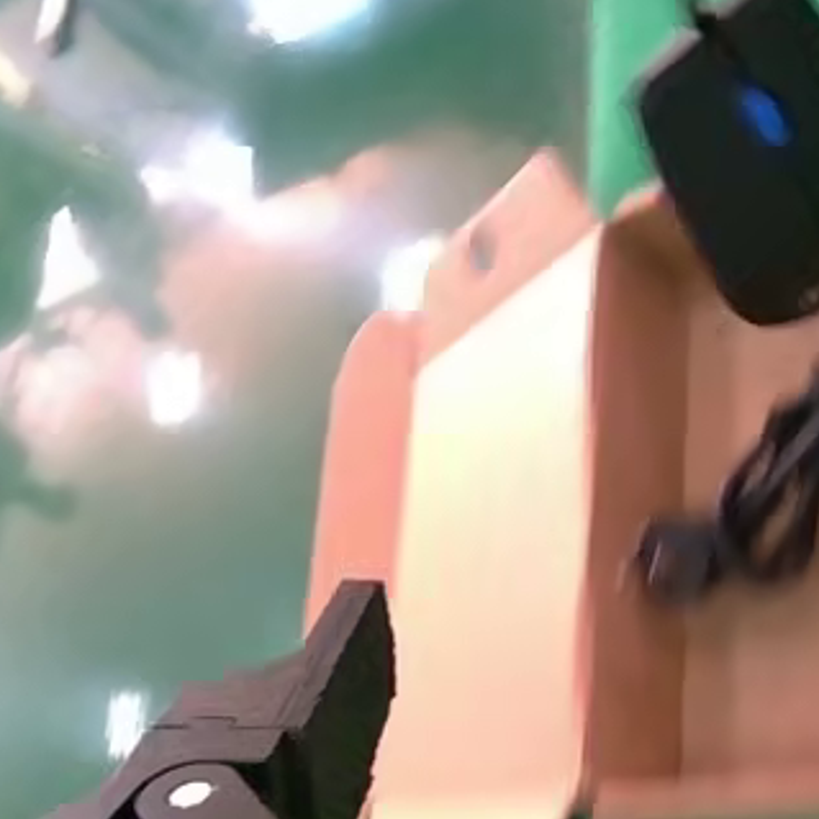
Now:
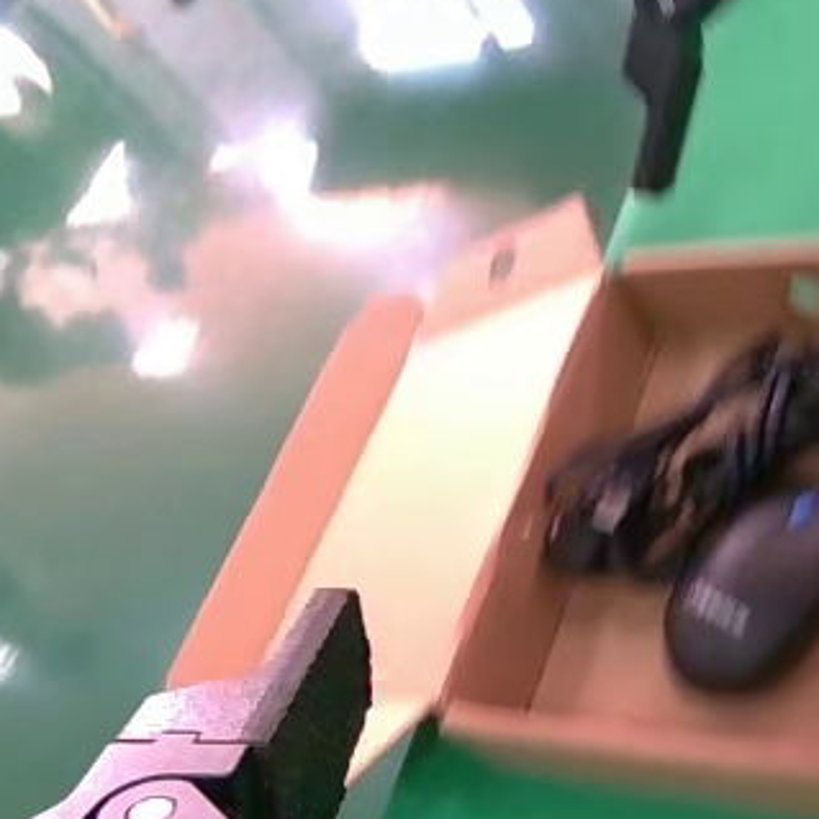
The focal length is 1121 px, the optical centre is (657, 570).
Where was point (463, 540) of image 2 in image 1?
[542, 574]
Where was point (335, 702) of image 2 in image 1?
on the gripper
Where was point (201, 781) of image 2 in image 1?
on the gripper
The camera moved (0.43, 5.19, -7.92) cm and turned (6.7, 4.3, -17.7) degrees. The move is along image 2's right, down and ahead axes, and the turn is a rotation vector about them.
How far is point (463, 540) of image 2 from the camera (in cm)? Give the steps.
Match in image 1: (542, 574)
Lens distortion: small
Corrected for the turn = (542, 574) rotated by (-6.7, -4.3, 17.7) degrees = (441, 656)
Shift in y = 656 - 540 = 116 px
Pixels from centre = 656 - 570 = 86 px
Depth = (focal length · move down - pixels from centre · move ahead) / shift = (1121 · 5.19 - 86 · (-7.92)) / 116 = (5817.99 - (-681.12)) / 116 = 6499.11 / 116 = 56.0 cm
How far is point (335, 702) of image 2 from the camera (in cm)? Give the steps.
Match in image 1: it moves with the camera, so can't triangulate
Depth by eye ≈ 14.5 cm
